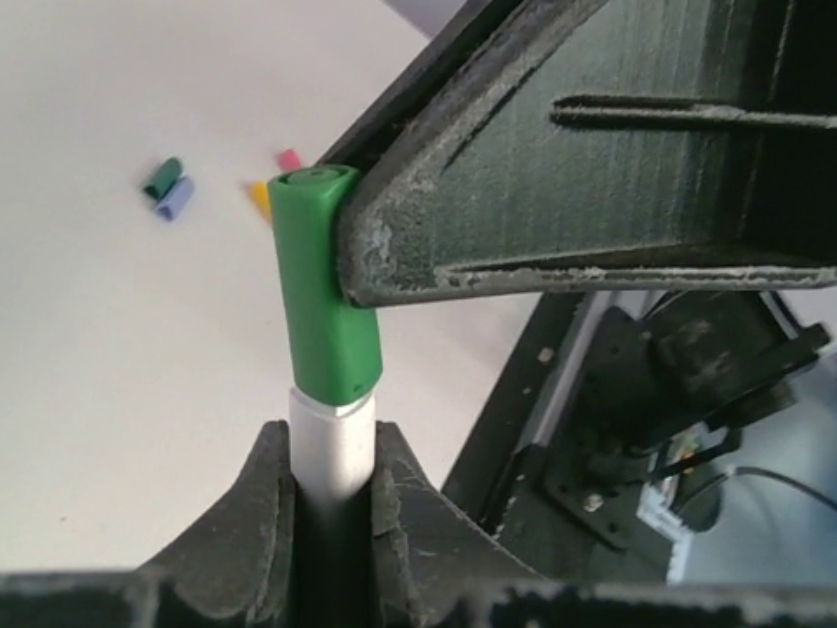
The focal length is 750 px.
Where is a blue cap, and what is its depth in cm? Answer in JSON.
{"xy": [171, 206], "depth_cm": 44.1}
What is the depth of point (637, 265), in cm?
11.1
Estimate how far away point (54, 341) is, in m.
0.374
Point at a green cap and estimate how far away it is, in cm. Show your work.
Pixel: (329, 327)
Edge pixels: (312, 167), (341, 405)
Apparent size = sqrt((341 - 312)^2 + (405 - 167)^2) = 240 px
Physical size: about 3.2 cm
Distance from the camera = focal length * physical size / apparent size = 750 * 3.2 / 240 = 10.0 cm
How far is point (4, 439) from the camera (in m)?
0.339
